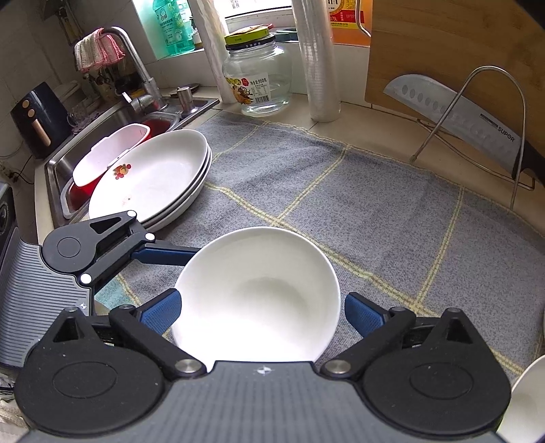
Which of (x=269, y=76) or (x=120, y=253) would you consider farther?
(x=269, y=76)

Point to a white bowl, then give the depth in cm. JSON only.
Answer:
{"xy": [256, 292], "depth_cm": 17.1}

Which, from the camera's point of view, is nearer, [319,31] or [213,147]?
[319,31]

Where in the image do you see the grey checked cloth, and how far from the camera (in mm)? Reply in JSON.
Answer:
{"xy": [374, 217], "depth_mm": 234}

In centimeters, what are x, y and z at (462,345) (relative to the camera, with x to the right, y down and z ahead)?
(5.9, 3.3, 5.3)

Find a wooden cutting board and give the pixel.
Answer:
(442, 47)

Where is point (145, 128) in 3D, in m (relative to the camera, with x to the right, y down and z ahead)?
(-0.270, -0.239, 0.500)

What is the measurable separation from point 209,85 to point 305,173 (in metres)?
0.475

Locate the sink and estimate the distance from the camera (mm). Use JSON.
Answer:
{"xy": [111, 119], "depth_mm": 794}

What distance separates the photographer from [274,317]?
16.5 centimetres

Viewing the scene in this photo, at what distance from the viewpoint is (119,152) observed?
1.884 feet

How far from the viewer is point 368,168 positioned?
27.8 cm

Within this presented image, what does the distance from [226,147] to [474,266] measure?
0.358m

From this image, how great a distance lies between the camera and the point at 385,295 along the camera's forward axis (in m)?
0.188

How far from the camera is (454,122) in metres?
0.202

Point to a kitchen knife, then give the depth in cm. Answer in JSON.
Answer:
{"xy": [452, 119], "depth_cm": 20.2}

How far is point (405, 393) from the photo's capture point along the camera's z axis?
42mm

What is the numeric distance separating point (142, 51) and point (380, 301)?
0.936 meters

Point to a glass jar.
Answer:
[258,77]

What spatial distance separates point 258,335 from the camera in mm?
164

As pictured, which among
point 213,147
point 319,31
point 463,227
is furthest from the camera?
point 213,147

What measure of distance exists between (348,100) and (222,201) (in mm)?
293

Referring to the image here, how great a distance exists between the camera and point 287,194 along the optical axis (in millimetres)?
279
